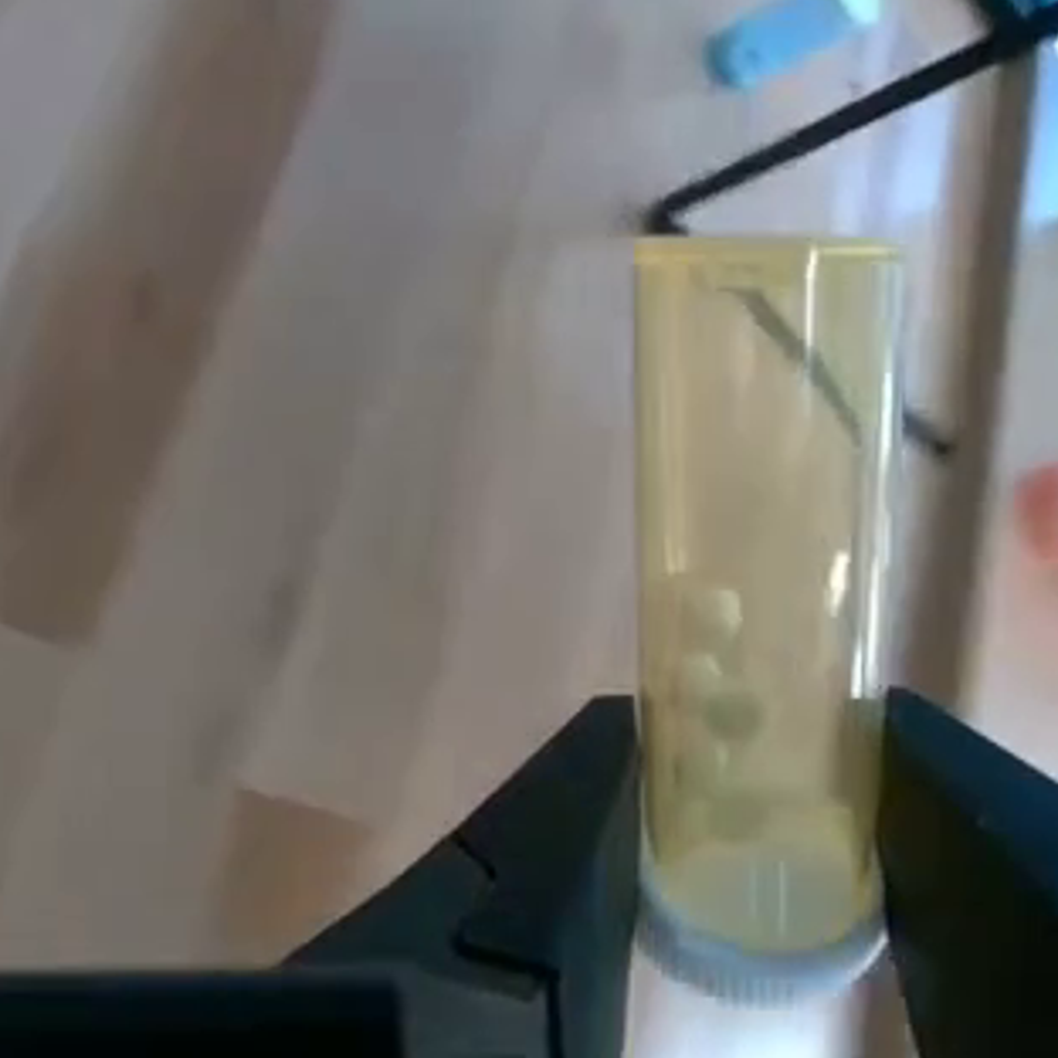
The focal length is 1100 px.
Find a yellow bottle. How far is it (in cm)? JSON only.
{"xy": [764, 313], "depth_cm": 9.5}
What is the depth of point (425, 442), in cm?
30.9
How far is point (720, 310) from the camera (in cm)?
9.5
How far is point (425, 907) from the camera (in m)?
0.065
